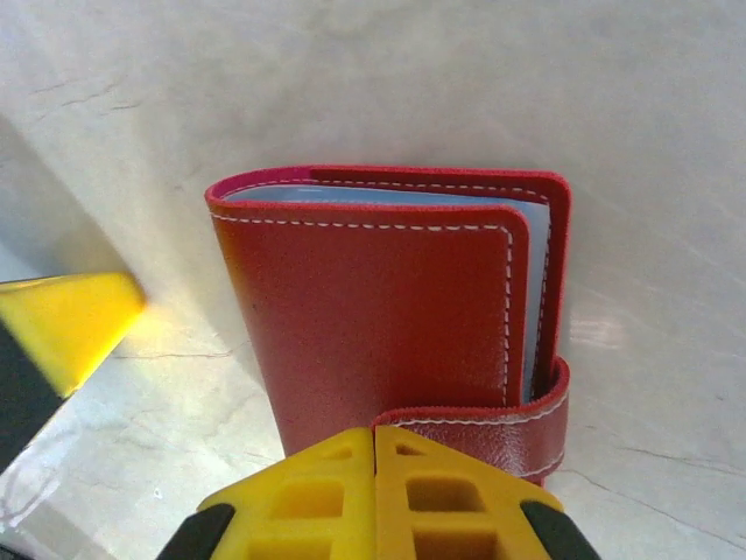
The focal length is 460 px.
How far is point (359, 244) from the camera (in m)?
0.083
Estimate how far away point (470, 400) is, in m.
0.092
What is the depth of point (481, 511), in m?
0.063
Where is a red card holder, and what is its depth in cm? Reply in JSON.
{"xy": [385, 312], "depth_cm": 8.8}
